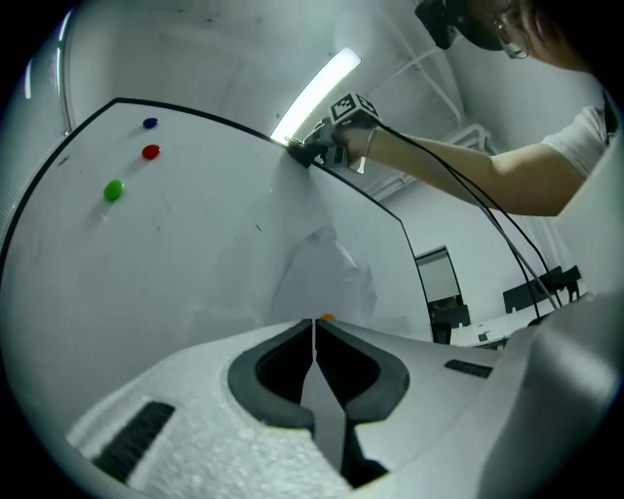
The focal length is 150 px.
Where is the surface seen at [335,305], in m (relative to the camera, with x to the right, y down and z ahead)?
(0.038, 0.092, 0.232)

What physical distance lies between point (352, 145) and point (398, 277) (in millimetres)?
412

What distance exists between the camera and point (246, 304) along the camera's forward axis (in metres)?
0.158

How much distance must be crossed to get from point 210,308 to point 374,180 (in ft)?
8.512

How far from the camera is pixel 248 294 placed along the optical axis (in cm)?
16.3

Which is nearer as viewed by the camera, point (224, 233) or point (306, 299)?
point (224, 233)

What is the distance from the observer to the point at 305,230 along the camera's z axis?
0.860 feet

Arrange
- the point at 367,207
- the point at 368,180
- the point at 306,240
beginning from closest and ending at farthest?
the point at 306,240
the point at 367,207
the point at 368,180

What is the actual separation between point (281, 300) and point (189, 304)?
0.107m

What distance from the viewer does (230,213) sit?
0.186 m

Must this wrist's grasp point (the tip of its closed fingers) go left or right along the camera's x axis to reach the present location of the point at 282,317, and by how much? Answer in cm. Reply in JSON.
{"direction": "left", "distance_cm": 4.7}

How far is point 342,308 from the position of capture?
0.238 meters

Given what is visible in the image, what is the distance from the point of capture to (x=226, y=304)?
14.4cm

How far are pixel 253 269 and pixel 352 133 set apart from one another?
31.3 centimetres

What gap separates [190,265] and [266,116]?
8.199 ft

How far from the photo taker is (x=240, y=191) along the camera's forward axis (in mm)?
208

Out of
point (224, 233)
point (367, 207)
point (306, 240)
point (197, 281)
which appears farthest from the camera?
point (367, 207)

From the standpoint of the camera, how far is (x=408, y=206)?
6.634 feet

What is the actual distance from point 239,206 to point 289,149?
9.18 inches

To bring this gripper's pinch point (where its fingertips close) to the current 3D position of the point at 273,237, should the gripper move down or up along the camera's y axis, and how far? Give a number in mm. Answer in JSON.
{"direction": "up", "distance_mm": 72}

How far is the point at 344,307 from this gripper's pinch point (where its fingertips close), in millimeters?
147

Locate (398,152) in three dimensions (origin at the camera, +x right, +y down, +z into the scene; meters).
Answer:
(0.154, -0.175, 0.214)

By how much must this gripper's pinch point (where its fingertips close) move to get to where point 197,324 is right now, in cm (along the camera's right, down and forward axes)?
(-12.6, 2.3, 0.8)

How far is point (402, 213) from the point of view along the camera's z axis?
2089 mm

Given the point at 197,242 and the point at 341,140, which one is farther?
the point at 341,140

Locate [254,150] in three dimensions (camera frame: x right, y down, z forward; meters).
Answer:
(-0.120, -0.207, 0.261)

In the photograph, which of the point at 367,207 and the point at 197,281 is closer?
the point at 197,281
